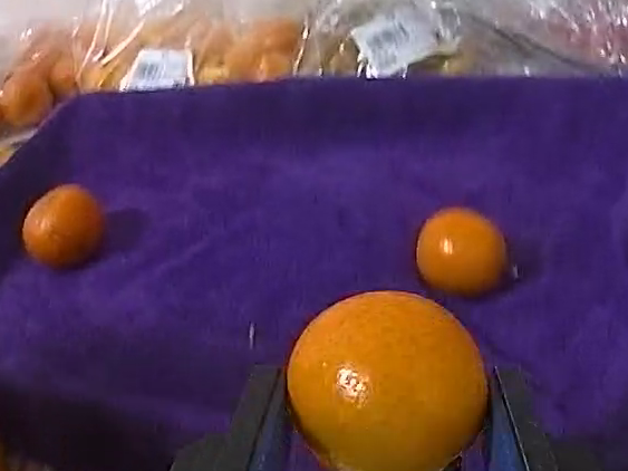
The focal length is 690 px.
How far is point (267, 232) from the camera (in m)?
0.309
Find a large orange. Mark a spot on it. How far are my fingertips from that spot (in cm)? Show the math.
Where the fingertips would meet: at (391, 399), depth ≈ 12.9 cm
Large orange: at (387, 390), depth ≈ 10.1 cm
Ahead = object depth - fingertip depth = 10.1 - 12.9 = -2.8 cm
Right of the fingertips ≈ -0.1 cm
Down from the fingertips ≈ -0.9 cm
Distance = sqrt(ahead^2 + right^2 + down^2) = sqrt((-2.8)^2 + (-0.1)^2 + (-0.9)^2) = 2.9 cm
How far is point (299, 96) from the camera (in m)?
0.354
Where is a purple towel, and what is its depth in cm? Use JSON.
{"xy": [251, 203], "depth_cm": 33.0}
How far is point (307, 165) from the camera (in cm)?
34.9
